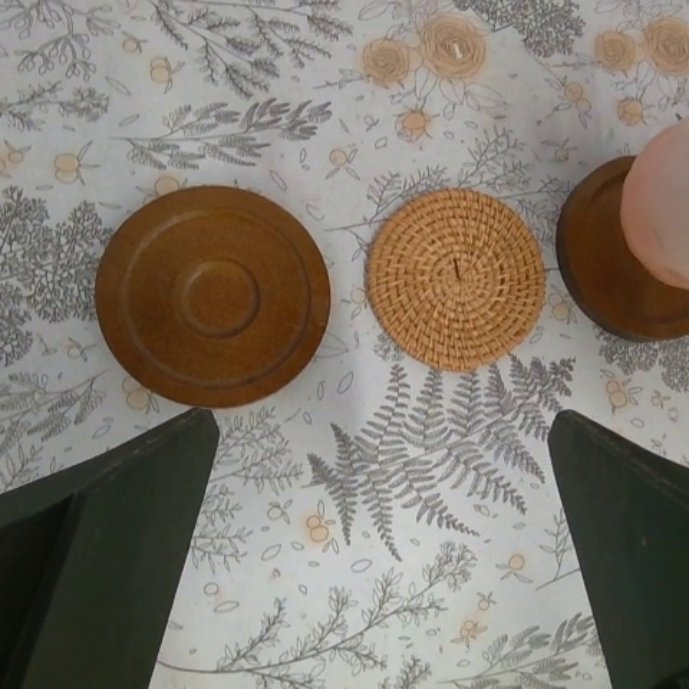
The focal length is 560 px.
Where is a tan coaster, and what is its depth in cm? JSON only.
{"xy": [457, 269], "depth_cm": 29.9}
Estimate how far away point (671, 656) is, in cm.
8.8
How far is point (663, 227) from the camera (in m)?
0.242
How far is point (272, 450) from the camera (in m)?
0.275
